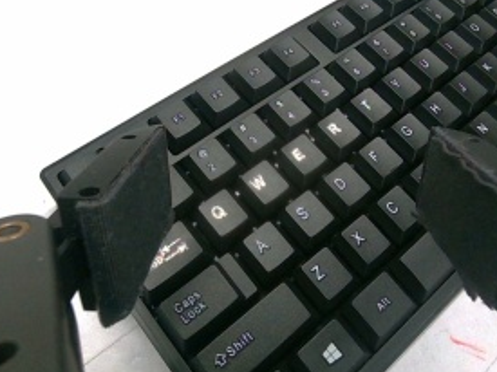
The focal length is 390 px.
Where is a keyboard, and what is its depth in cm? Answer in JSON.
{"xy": [302, 280], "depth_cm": 13.1}
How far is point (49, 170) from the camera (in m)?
0.139
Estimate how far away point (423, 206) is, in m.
0.105
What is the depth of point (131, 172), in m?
0.085
